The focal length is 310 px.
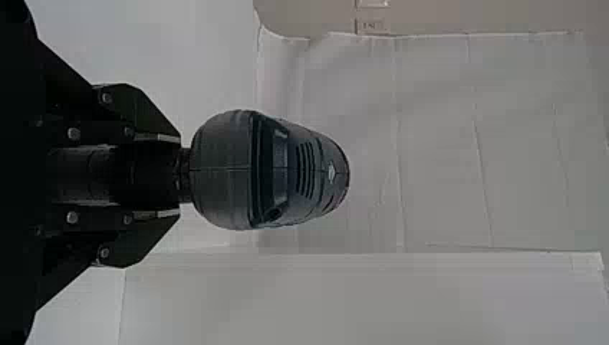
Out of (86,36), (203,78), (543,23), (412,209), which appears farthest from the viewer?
(543,23)

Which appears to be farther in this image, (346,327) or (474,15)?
(474,15)

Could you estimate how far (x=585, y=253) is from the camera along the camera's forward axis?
0.256 meters

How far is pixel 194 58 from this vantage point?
460 millimetres

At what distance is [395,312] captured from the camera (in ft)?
0.831

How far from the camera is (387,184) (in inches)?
34.38

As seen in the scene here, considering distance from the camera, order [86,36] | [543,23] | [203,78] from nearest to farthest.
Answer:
[86,36], [203,78], [543,23]

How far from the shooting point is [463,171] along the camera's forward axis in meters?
0.874

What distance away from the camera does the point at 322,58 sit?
0.977 m

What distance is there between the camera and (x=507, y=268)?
0.842 ft

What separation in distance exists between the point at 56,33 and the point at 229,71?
443mm

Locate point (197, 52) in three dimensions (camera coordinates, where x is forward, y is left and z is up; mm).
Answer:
(470, 162, 186)

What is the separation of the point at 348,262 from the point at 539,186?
85.8 centimetres

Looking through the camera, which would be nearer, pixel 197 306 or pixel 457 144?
pixel 197 306

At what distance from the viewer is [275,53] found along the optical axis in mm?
973

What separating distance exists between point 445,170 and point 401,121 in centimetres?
18.9

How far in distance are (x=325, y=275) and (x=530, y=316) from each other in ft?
0.553

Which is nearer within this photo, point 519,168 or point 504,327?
point 504,327

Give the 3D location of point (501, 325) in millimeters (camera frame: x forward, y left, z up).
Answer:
(248, -160, -122)

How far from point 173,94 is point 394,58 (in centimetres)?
78.3

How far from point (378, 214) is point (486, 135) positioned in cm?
39.6

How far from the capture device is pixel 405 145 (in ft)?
2.947

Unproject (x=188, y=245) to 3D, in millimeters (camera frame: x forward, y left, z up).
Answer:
(414, 154, -94)
